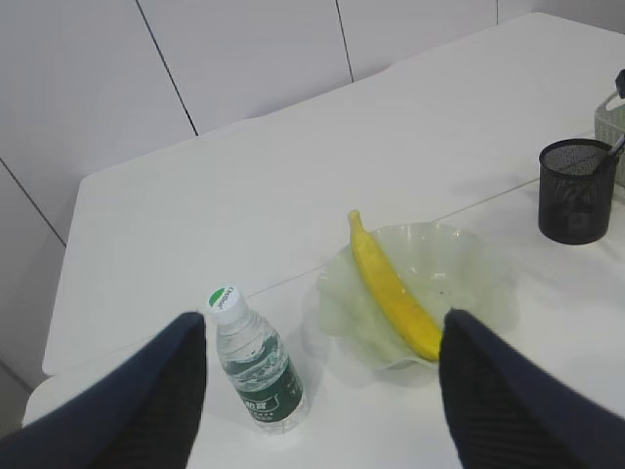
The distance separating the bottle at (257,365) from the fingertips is 32.7 centimetres.
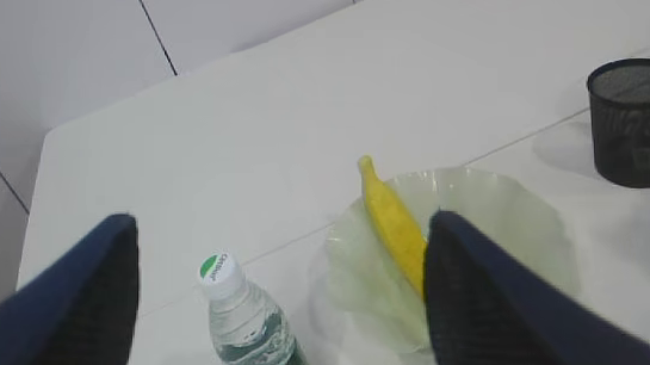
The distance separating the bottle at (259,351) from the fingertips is 35.2 centimetres.
